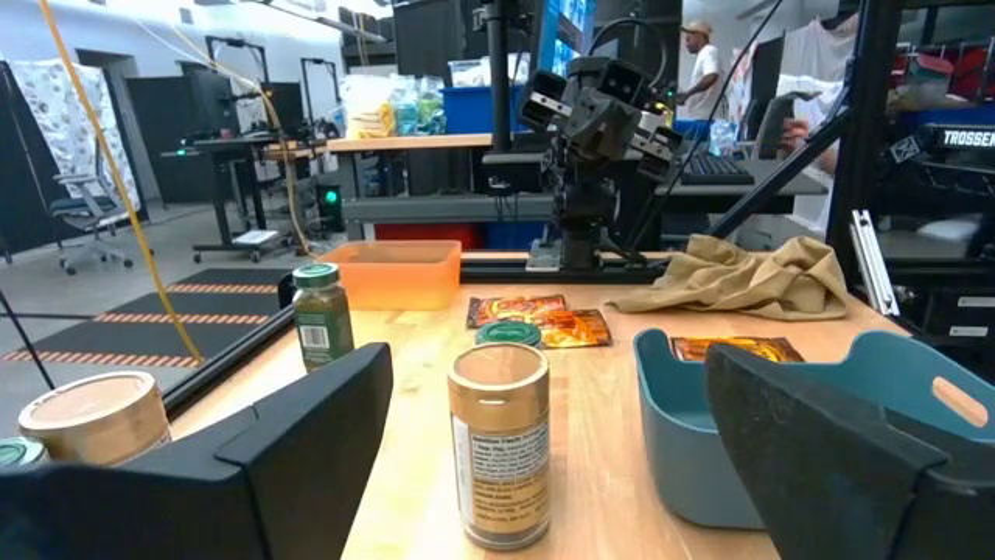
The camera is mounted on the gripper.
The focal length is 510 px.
<question>With col = 1 - int(2 * x / width), which index would the green-lidded jar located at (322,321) get, column 1 or column 0?</question>
<answer>Column 1</answer>
<question>If the camera image were mistakenly flipped horizontally, would the green-lidded jar appear to the right or left of the gripper?</question>
<answer>Right</answer>
<question>Pulling the dark green lid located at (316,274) toward the side edge of the photo it's farthest from: right or left?</question>
<answer>Right</answer>
<question>Coming at the dark green lid from the side nearest the gripper: is that from the right or left in the image?</question>
<answer>Right</answer>
